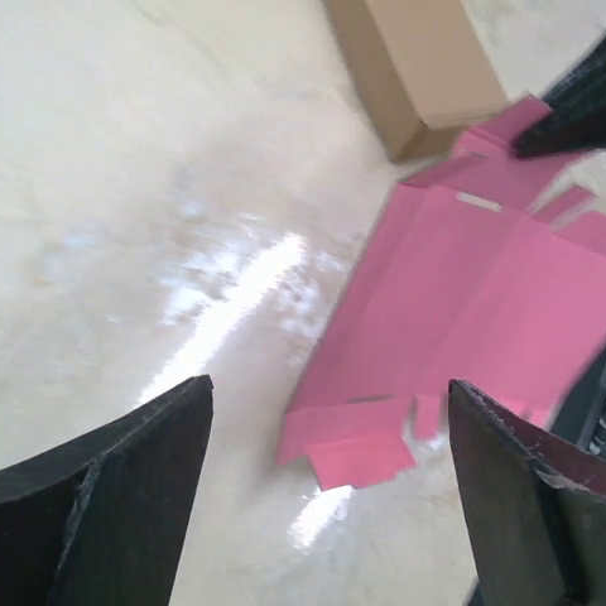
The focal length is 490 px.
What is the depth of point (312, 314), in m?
0.346
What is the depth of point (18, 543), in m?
0.061
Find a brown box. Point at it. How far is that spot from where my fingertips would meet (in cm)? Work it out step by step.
Where the fingertips would meet: pixel (328, 388), depth ~ 14.8 cm
Brown box: pixel (424, 76), depth ~ 37.4 cm
Forward = object depth - fingertip depth = 37.4 - 14.8 = 22.6 cm
Right of the fingertips ~ 6.1 cm
Down from the fingertips ~ -20.0 cm
Total distance = sqrt(forward**2 + right**2 + down**2) = sqrt(22.6**2 + 6.1**2 + (-20.0)**2) = 30.8 cm
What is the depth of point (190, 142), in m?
0.354
